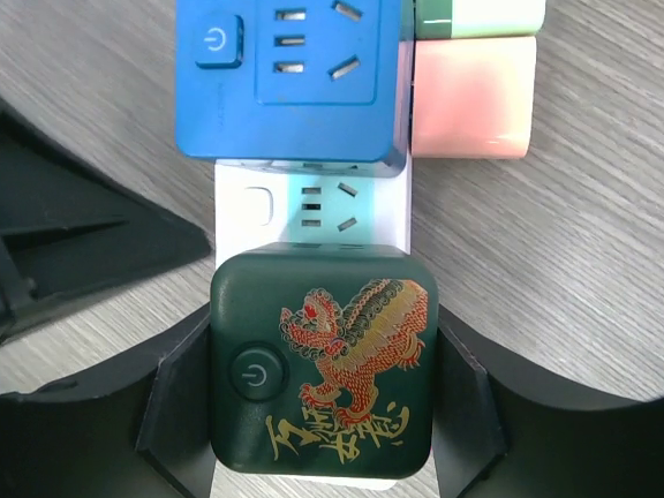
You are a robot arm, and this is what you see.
Question: In this image, is the blue plug at column 291, row 65 over 5.3 cm away from the camera?
Answer: yes

Question: What's the depth to the strip at column 310, row 205? I need it in cm. A rough figure will do.
Answer: 16 cm

Question: Straight-line distance, the spot at pixel column 66, row 294 to the spot at pixel column 97, row 7? I need it in cm. A rough figure will do.
Answer: 17 cm

Question: Tell me the distance from the camera to the dark green plug at column 322, row 359. I need it in cm. A rough figure will do.
Answer: 11 cm

Question: At what distance from the camera does the spot at pixel column 42, row 231 appear? I need it in cm. A rough figure will do.
Answer: 14 cm

Question: At what distance from the camera does the spot at pixel column 97, row 7 appear? I need it in cm. A rough figure will do.
Answer: 23 cm

Question: Based on this photo, what's the distance between the strip at column 310, row 205 and the dark green plug at column 322, row 359? I need it in cm. A rough figure will do.
Answer: 7 cm

